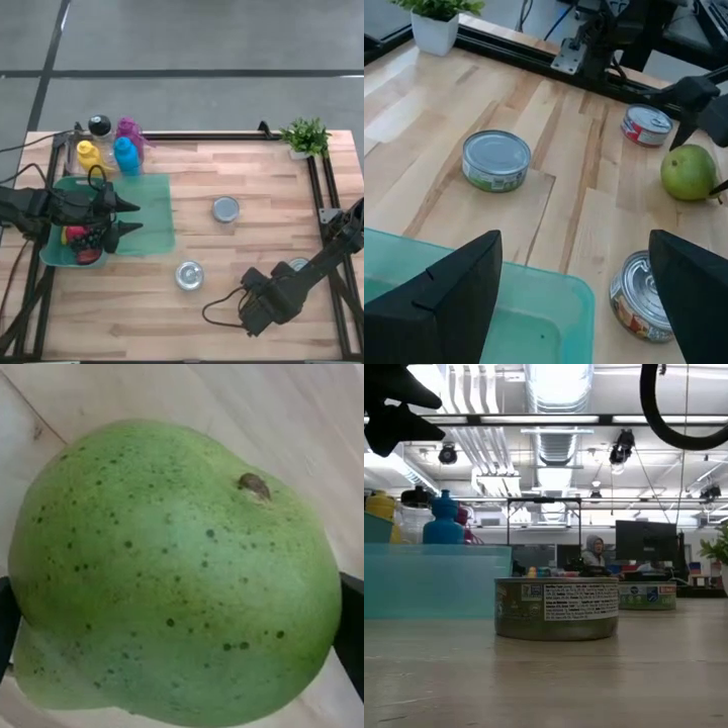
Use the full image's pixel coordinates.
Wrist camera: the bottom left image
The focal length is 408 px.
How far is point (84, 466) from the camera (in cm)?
8.9
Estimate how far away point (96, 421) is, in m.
0.128
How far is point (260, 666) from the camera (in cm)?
7.9
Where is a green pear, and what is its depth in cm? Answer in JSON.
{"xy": [175, 573], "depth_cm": 7.7}
